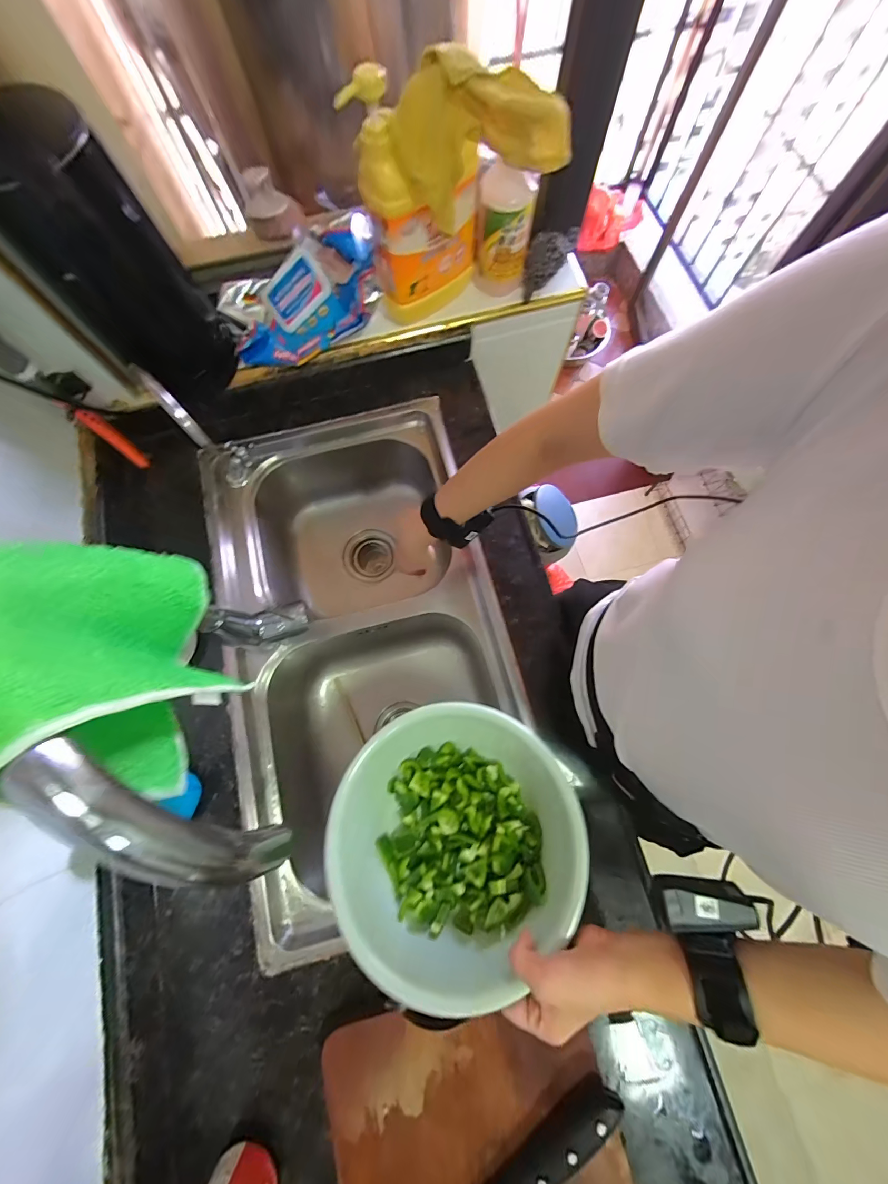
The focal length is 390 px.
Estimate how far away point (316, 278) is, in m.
0.510
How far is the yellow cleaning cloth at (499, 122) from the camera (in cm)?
44.4
